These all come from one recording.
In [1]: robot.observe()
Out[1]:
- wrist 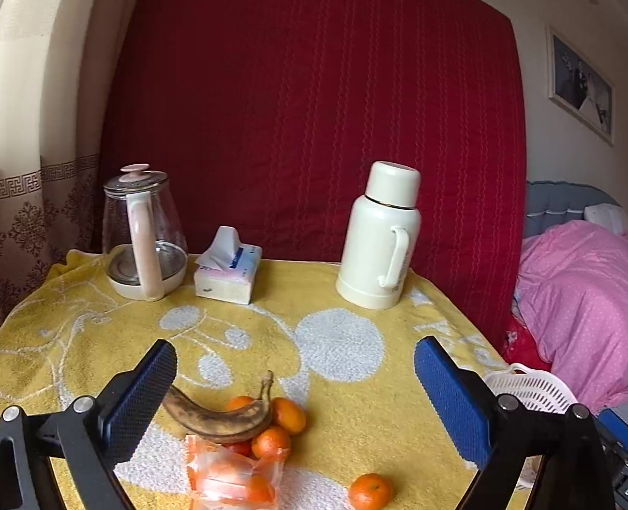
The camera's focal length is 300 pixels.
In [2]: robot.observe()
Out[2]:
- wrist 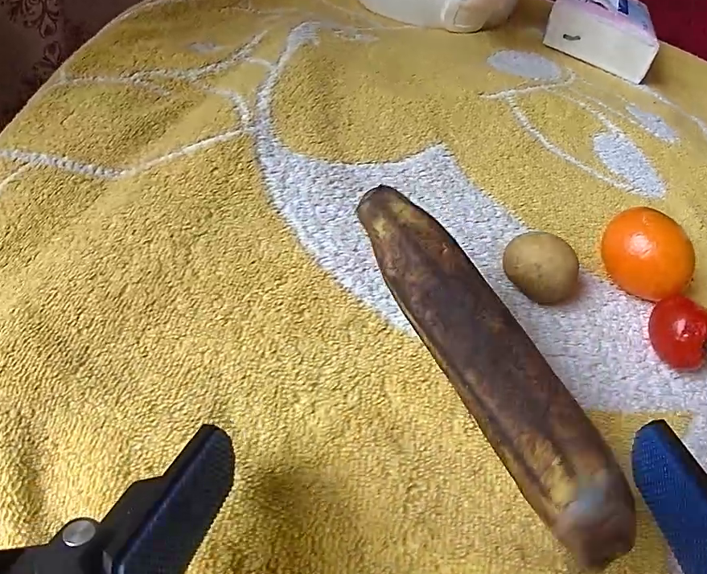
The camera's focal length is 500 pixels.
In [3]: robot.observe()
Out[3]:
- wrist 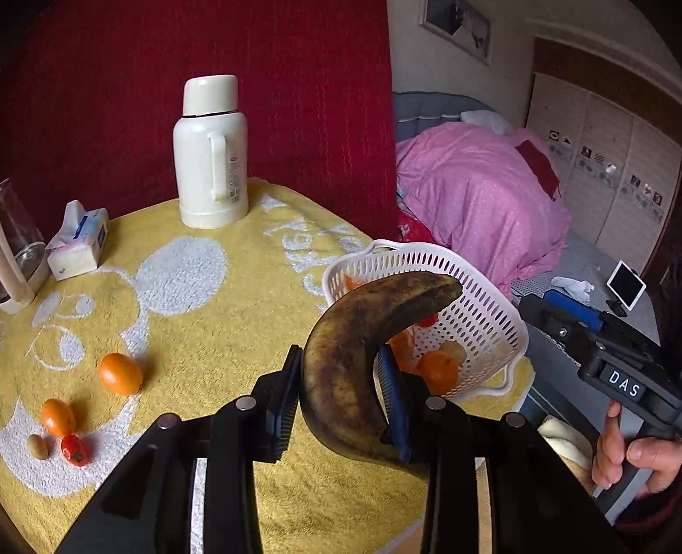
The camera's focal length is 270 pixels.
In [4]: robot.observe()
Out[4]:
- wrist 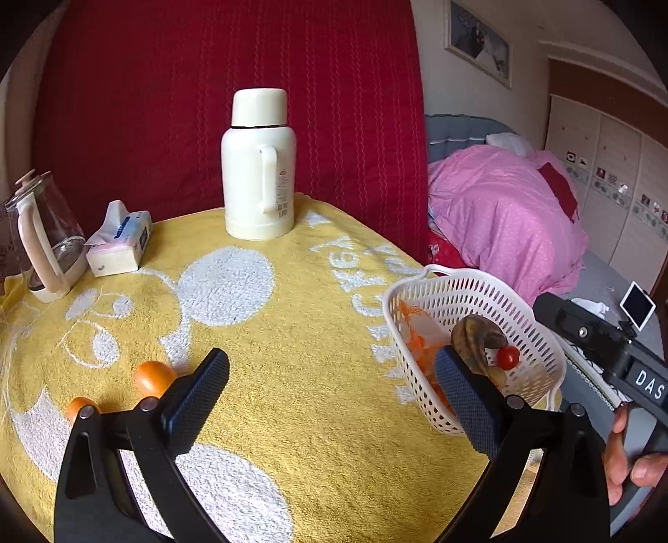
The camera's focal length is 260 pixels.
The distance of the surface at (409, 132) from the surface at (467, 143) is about 754 mm.
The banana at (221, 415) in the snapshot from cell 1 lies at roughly 226 mm from the camera.
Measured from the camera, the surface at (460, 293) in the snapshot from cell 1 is 1079 mm away.
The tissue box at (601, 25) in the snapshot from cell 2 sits 318 mm from the camera.
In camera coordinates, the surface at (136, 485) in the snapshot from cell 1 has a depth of 171 mm.
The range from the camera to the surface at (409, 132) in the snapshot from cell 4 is 1011 mm.
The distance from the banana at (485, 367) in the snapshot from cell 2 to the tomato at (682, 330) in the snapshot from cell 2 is 89 mm.
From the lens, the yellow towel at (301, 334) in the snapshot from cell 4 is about 261 mm away.
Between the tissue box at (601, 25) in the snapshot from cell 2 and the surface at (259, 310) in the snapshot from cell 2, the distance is 347 mm.
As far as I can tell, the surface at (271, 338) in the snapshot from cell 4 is 253 mm from the camera.
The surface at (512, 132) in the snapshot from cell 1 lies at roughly 1021 mm from the camera.
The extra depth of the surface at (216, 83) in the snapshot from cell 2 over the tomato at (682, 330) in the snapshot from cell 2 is 103 mm.
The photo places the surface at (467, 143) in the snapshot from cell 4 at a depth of 1420 mm.
